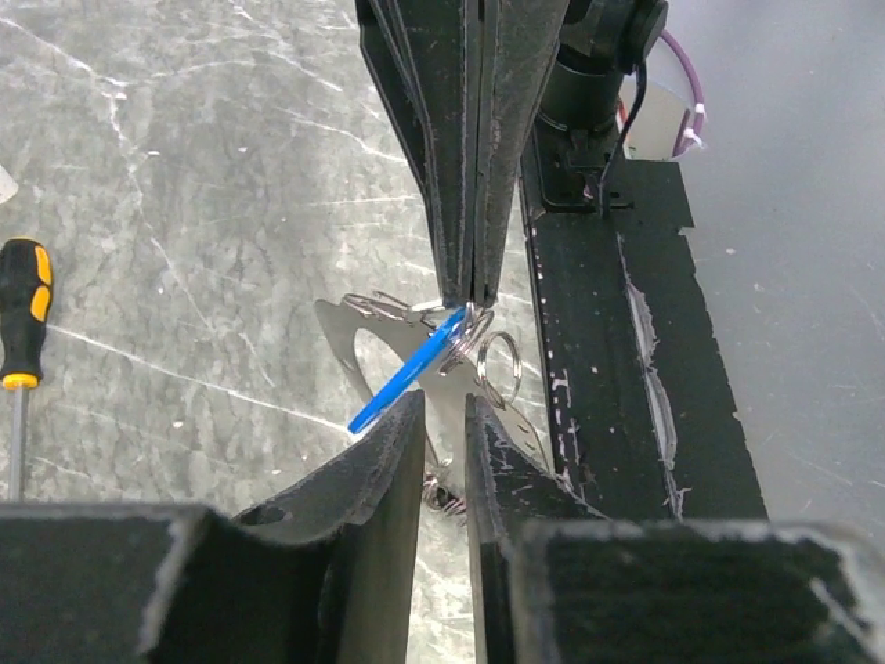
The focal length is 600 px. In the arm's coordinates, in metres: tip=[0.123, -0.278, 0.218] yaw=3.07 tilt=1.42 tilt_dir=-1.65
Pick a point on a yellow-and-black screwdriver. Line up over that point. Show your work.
Yellow-and-black screwdriver: pixel (24, 277)
Where the gripper would land: (444, 557)
Offset right in the image ≈ -0.268 m
Offset up in the image ≈ 0.155 m
Image right, in the arm's axes = (cos(yaw), sin(yaw)) = (cos(3.07), sin(3.07)) = (-0.997, 0.072)
Image up, in the arm's axes = (-sin(yaw), cos(yaw)) = (-0.072, -0.997)
Move = offset right · image right + offset up · image up = -0.268 · (-0.997, 0.072) + 0.155 · (-0.072, -0.997) = (0.256, -0.174) m
Target = tip + move = (0.123, -0.278) + (0.256, -0.174) = (0.379, -0.452) m
Length of the move = √(0.256² + (-0.174)²) = 0.310 m
Lined up to begin with (within 0.02 m)? 0.310 ≥ 0.02, so no
